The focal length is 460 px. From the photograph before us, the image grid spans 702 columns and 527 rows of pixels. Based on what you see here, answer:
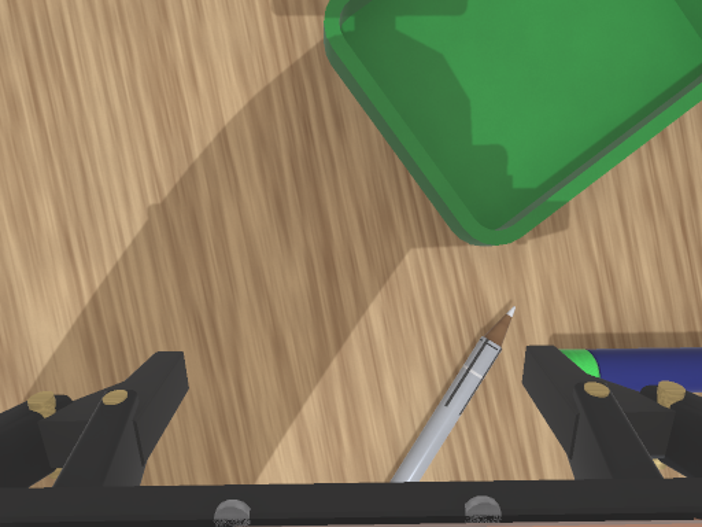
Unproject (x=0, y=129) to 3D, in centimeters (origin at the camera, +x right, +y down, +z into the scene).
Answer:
(-14.1, -5.4, 18.3)

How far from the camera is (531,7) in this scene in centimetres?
19.3

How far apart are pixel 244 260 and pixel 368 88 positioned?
0.278 ft

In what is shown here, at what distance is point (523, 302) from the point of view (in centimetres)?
19.8

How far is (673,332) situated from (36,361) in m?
0.272

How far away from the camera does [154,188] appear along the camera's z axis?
0.615 ft

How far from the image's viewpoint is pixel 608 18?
195mm

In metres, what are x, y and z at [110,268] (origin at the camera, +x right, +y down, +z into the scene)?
(-0.099, 0.002, 0.187)

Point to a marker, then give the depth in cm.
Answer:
[642, 365], 18.3 cm

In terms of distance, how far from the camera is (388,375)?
7.66 inches

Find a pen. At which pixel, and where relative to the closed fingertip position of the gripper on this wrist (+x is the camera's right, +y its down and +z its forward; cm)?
[454, 402], offset (4.1, 3.0, 7.0)

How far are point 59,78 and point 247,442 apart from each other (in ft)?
0.550

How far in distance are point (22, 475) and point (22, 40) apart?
0.176 m

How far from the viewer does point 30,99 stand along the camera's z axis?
0.604ft

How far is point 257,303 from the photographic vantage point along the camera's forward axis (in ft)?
0.626

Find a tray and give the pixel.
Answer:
(514,95)

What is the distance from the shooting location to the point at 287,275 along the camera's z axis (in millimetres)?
191
